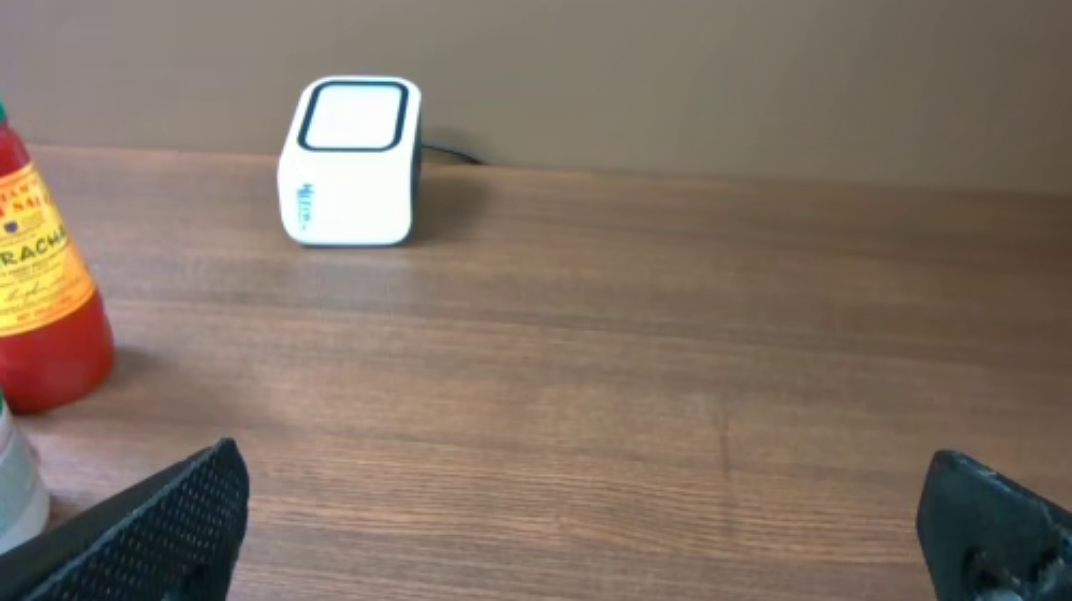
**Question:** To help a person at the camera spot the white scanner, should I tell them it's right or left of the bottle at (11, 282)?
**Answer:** right

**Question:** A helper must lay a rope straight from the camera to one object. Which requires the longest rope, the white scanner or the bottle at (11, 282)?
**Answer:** the white scanner

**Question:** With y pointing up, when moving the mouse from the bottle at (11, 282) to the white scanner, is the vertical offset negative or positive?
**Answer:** positive

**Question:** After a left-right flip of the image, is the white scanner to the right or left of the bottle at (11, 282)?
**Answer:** left

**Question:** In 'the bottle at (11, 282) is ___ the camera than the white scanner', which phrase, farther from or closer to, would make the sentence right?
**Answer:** closer to

